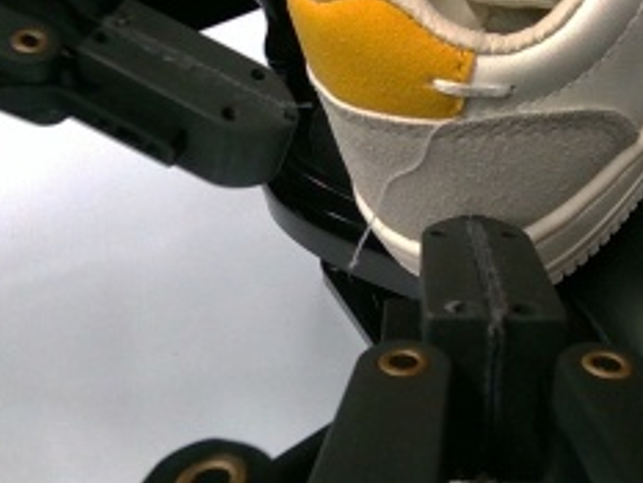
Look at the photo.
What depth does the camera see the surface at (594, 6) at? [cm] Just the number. 9.3
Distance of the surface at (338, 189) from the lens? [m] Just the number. 0.174
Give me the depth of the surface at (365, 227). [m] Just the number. 0.163
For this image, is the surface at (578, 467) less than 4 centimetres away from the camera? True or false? False
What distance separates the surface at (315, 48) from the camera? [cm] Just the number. 11.6
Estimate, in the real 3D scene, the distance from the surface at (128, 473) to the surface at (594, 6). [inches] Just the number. 9.3
